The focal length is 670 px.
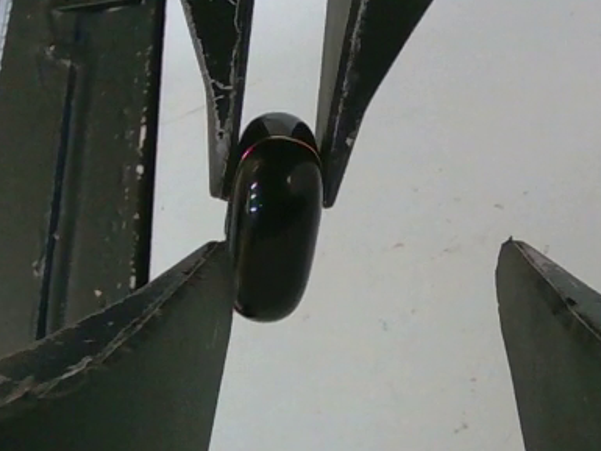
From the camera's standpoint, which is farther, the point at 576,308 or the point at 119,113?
the point at 119,113

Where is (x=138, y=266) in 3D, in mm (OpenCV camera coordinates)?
(-101, 25, 438)

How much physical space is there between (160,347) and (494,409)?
30.1cm

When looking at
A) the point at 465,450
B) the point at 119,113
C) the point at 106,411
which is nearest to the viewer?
the point at 106,411

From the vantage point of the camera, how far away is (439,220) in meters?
0.398

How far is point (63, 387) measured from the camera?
7.4 centimetres

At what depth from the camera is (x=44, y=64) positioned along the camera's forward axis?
19.72 inches

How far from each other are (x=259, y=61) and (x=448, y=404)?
25.6 centimetres

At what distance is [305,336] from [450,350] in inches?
3.32

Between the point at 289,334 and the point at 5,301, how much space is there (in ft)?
0.614

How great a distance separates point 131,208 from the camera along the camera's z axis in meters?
0.450

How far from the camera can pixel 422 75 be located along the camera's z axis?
429 millimetres

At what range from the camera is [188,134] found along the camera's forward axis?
18.07 inches

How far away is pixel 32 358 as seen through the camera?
90 millimetres

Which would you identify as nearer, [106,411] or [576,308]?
[106,411]

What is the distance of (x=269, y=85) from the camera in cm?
45.6

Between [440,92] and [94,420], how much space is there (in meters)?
0.379

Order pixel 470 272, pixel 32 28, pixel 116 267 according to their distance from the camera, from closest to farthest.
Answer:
pixel 470 272 < pixel 116 267 < pixel 32 28

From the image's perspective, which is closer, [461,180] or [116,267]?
[461,180]

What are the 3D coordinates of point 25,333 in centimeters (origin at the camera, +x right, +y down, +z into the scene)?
(-16.9, 6.6, 43.9)

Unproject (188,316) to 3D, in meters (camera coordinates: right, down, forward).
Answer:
(-0.018, 0.014, 0.112)

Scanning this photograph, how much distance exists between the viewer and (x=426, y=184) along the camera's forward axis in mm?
406

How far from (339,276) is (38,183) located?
8.62 inches
